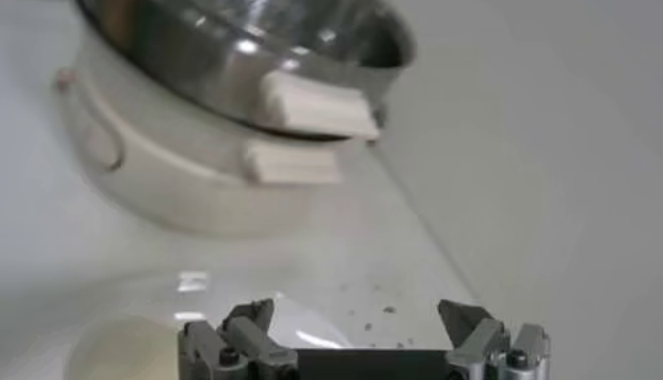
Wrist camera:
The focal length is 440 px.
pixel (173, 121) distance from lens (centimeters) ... 35.2
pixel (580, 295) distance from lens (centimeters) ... 46.7
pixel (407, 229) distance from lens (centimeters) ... 53.8
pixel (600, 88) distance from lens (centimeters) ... 45.2
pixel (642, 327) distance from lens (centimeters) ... 41.8
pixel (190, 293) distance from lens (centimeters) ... 35.3
